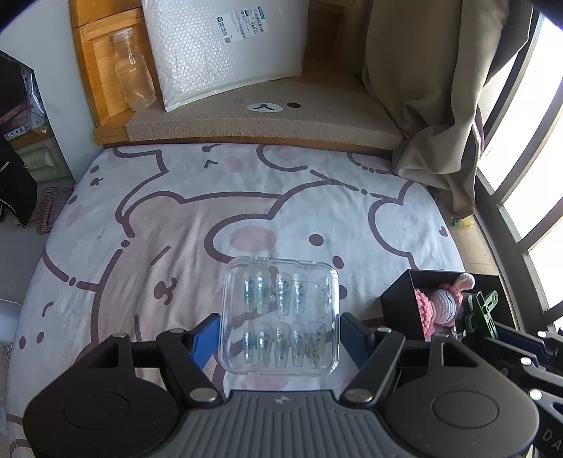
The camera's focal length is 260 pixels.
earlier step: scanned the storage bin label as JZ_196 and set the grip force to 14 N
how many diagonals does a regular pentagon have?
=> a regular pentagon has five diagonals.
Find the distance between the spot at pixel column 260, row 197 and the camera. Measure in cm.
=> roughly 39.4 cm
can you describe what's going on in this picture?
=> a gripper with blue-tipped fingers is at a clear plastic tray with spoon-like shapes in it, over a bed with a patterned sheet. an open black box holding a pink and white toy and something green is off to the right. behind the bed there's a ledge with a white padded mailer on it, and a curtain hangs by the window.
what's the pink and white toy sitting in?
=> the open black box
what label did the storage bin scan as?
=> JZ_196
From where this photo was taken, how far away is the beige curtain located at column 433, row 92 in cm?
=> roughly 39.4 cm
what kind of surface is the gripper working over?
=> it's working over a bed covered with a light patterned sheet.
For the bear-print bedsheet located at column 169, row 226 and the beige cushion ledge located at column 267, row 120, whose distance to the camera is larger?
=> the beige cushion ledge
